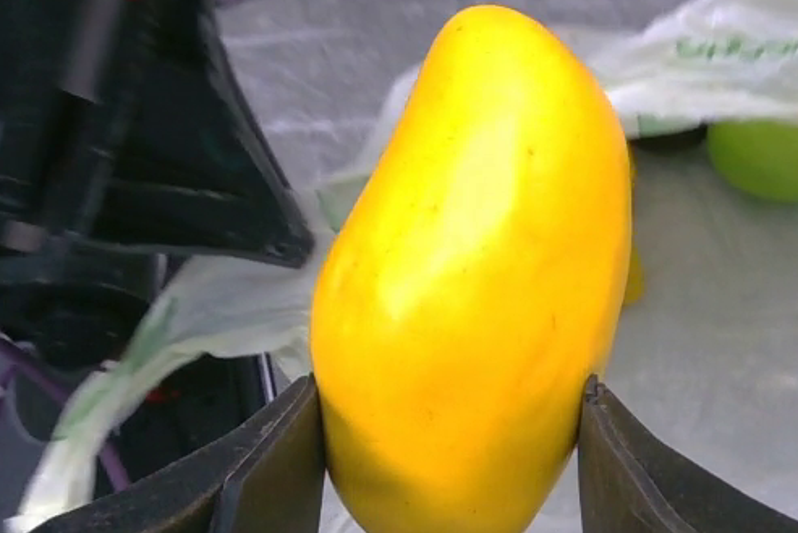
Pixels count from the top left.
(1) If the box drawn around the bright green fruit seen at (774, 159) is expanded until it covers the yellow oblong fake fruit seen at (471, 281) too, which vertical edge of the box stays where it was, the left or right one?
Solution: right
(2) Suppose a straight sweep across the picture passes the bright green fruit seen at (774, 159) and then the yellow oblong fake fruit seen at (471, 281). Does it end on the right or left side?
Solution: left
